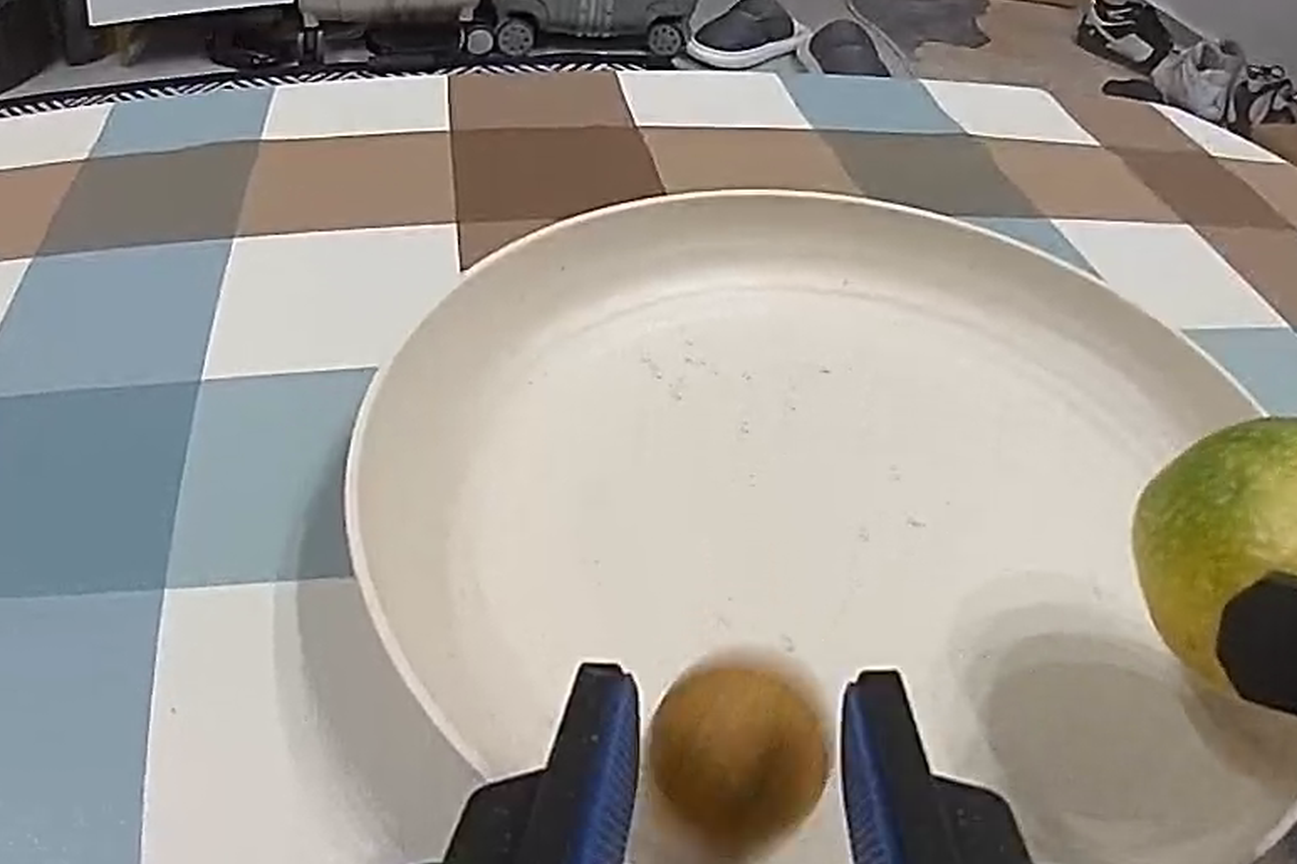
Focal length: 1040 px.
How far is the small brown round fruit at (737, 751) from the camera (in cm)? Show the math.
Actual size ≈ 2.4 cm
Endpoints: (677, 812), (801, 688)
Apparent size = √((801 − 677)² + (812 − 688)²) = 175 px
Depth = focal length × actual size / apparent size = 1040 × 2.4 / 175 = 14.3 cm
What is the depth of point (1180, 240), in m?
0.347
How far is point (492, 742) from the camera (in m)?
0.144
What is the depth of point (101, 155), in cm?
29.5
